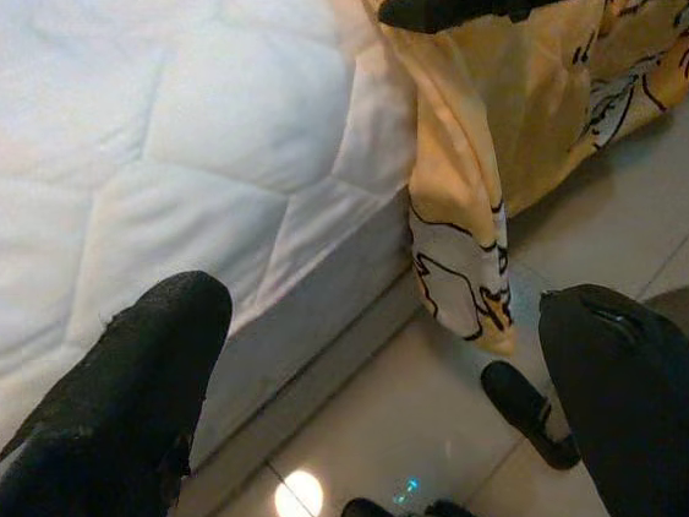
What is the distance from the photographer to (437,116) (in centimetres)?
33.1

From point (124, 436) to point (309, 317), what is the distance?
0.375 meters

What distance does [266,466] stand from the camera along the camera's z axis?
75.2cm

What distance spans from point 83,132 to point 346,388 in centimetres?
61.1

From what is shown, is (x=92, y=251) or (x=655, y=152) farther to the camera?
(x=655, y=152)

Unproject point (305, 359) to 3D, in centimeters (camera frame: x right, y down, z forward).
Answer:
(-4.0, 10.5, 51.7)

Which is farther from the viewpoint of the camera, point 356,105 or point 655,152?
point 655,152

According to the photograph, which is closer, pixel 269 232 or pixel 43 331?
pixel 43 331

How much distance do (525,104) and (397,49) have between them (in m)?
0.184

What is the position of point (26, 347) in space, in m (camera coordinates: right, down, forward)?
(-0.168, 0.047, 0.262)

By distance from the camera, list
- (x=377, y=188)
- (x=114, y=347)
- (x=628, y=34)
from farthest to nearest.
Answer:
(x=628, y=34), (x=377, y=188), (x=114, y=347)

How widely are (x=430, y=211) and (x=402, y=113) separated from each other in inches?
3.45

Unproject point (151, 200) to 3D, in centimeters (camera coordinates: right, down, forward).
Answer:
(-11.1, -3.3, 28.6)

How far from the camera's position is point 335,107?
1.077 feet

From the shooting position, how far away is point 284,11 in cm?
33.3

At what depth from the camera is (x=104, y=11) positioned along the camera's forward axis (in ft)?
1.075

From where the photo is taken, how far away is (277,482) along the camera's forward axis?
740 mm

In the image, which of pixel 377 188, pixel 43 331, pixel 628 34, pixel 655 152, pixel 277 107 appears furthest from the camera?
pixel 655 152

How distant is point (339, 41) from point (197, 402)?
0.300 meters

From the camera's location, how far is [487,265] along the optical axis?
0.407 m

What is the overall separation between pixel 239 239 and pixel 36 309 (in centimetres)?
11.6

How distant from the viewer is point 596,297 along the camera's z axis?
0.284ft

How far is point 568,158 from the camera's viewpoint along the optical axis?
0.687 meters
